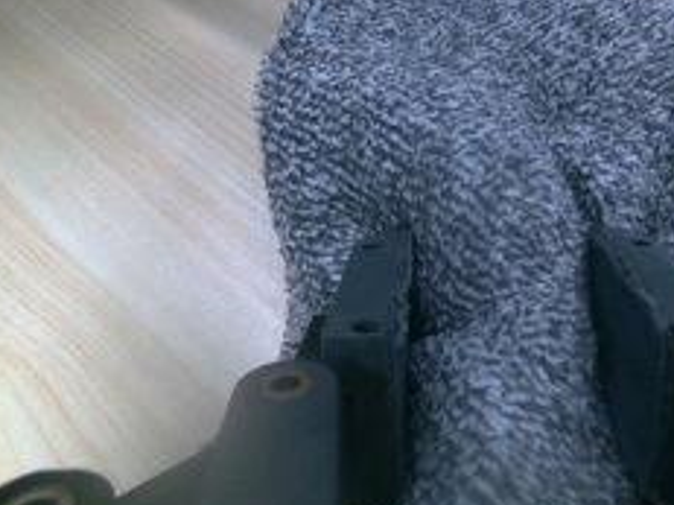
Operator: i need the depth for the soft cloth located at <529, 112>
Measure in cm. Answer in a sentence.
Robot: The soft cloth located at <529, 112> sits 10.2 centimeters from the camera.
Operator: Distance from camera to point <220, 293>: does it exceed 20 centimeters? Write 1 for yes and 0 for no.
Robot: 0
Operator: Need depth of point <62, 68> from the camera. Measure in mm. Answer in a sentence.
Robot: The range from the camera to point <62, 68> is 177 millimeters.
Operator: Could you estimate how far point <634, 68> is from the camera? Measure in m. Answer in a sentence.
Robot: Looking through the camera, point <634, 68> is about 0.101 meters away.
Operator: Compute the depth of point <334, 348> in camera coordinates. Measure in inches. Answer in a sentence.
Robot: Looking through the camera, point <334, 348> is about 2.8 inches away.
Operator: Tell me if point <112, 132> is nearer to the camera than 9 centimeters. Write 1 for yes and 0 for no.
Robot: 0
